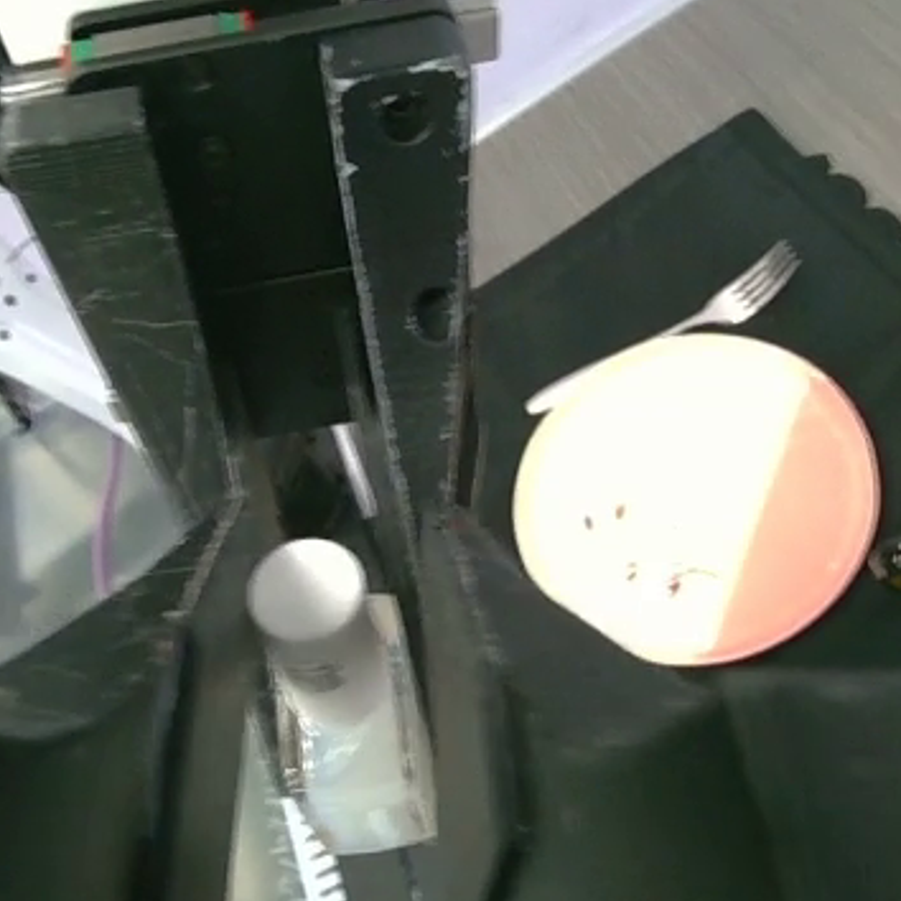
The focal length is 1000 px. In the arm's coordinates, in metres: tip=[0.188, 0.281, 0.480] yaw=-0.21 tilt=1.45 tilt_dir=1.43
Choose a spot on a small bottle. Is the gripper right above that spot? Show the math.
Small bottle: pixel (309, 586)
Where the gripper would land: (766, 861)
Offset right in the image ≈ 0.001 m
Offset up in the image ≈ -0.015 m (as if seen from straight overhead; perspective puts the point's pixel above the landing spot)
Image right, in the arm's axes = (cos(yaw), sin(yaw)) = (cos(-0.21), sin(-0.21)) = (0.978, -0.208)
Image up, in the arm's axes = (-sin(yaw), cos(yaw)) = (0.208, 0.978)
Move = offset right · image right + offset up · image up = 0.001 · (0.978, -0.208) + (-0.015) · (0.208, 0.978) = (-0.002, -0.015) m
New position = tip + move = (0.188, 0.281) + (-0.002, -0.015) = (0.186, 0.266) m
Length of the move = √((-0.002)² + (-0.015)²) = 0.015 m
Lined up (within 0.02 m)? 0.015 < 0.02, so yes
